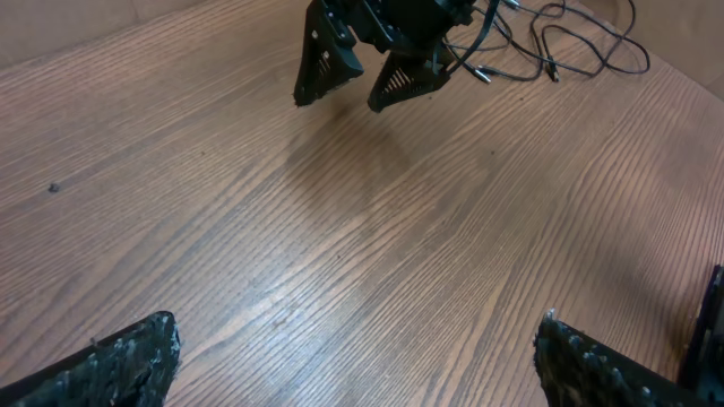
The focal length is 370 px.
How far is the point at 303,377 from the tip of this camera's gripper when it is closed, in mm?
253

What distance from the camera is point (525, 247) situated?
432mm

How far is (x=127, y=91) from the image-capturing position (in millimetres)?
416

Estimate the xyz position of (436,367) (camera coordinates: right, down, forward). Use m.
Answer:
(0.068, 0.153, 0.342)

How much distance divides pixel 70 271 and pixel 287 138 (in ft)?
0.798

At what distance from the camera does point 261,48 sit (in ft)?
1.622

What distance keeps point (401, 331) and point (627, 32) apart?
764 mm

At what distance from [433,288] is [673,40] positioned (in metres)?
0.730

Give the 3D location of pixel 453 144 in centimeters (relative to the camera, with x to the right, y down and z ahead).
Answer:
(11.8, -7.9, 48.5)

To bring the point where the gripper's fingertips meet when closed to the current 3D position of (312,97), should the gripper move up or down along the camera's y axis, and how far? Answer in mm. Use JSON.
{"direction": "up", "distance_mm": 124}

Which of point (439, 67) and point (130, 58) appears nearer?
point (439, 67)

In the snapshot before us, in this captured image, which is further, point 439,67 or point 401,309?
point 401,309

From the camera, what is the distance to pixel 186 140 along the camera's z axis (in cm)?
40.1

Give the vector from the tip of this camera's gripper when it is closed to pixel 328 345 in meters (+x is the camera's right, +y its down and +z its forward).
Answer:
(-0.030, 0.094, 0.237)

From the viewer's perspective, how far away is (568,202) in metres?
0.480

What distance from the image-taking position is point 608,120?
1.923ft

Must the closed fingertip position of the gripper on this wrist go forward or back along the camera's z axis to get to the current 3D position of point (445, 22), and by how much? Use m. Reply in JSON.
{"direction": "forward", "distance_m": 0.184}

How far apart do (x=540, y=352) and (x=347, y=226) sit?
30.5cm

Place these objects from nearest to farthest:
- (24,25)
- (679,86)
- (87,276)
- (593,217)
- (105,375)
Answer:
(105,375), (87,276), (24,25), (593,217), (679,86)

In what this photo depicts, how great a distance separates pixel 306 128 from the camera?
44.4 centimetres

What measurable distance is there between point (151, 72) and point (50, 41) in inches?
4.21

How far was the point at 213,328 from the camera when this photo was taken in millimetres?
317

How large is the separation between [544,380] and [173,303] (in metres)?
0.314

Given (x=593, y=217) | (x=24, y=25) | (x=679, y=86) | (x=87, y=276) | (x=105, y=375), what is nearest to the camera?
(x=105, y=375)

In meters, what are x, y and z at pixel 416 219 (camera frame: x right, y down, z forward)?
(0.061, 0.018, 0.417)

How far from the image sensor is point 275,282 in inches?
13.72

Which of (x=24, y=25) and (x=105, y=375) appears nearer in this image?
(x=105, y=375)
